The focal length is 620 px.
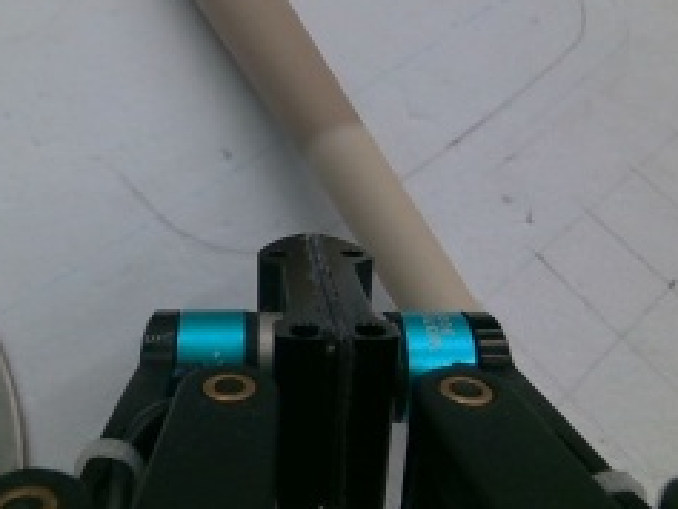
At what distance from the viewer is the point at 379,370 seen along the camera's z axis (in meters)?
0.074

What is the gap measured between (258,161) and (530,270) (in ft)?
0.212

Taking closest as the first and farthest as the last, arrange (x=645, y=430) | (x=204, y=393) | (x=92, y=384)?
(x=204, y=393), (x=92, y=384), (x=645, y=430)

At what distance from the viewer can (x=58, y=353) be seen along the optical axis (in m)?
0.112

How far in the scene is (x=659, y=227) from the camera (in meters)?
0.156

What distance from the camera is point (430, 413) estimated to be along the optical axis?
0.068 metres

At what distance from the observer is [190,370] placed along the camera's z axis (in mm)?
77

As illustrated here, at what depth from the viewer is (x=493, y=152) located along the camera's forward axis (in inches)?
6.14

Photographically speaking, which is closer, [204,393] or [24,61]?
[204,393]

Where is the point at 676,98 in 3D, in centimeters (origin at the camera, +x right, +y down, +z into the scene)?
(8.8, -4.1, 17.7)

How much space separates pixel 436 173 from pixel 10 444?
4.21 inches

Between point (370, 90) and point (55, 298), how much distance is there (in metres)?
0.090

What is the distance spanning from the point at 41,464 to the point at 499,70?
14.3 centimetres

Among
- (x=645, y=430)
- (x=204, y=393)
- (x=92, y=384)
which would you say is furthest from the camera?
(x=645, y=430)

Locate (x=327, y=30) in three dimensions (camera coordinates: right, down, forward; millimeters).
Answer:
(-3, -59, 164)

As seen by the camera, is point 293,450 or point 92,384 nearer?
point 293,450

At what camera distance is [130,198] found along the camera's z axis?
0.130 m

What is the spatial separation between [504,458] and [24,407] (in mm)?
86

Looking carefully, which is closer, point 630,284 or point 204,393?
point 204,393

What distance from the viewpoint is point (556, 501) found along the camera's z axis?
5.6cm

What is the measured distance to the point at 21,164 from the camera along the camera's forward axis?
128 mm

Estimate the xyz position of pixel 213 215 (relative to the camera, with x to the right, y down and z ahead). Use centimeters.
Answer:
(-2.7, -0.8, 13.2)

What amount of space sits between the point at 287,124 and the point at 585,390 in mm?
83
